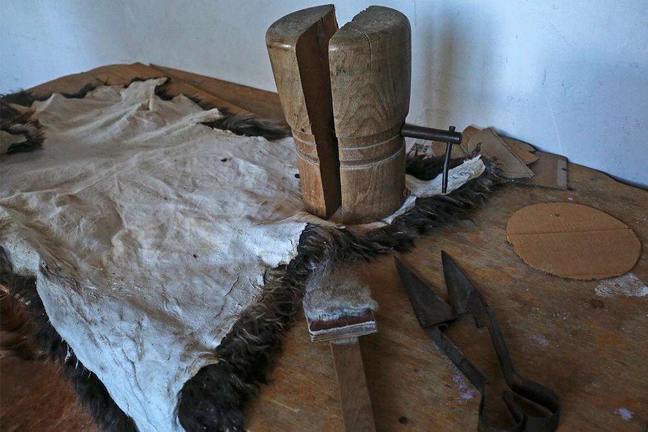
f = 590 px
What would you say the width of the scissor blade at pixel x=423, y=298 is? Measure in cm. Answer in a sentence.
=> In reality, the scissor blade at pixel x=423, y=298 is 3.3 cm wide.
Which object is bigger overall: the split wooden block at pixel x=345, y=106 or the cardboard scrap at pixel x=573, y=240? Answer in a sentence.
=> Between the cardboard scrap at pixel x=573, y=240 and the split wooden block at pixel x=345, y=106, the bigger item is the split wooden block.
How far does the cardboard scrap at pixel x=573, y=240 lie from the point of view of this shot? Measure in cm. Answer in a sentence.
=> In this image, the depth of the cardboard scrap at pixel x=573, y=240 is roughly 79.3 cm.
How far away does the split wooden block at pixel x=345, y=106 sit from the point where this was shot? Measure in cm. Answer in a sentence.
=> The split wooden block at pixel x=345, y=106 is at a depth of 73.5 cm.
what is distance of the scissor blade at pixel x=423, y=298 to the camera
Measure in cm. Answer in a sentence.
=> In camera coordinates, the scissor blade at pixel x=423, y=298 has a depth of 72.4 cm.
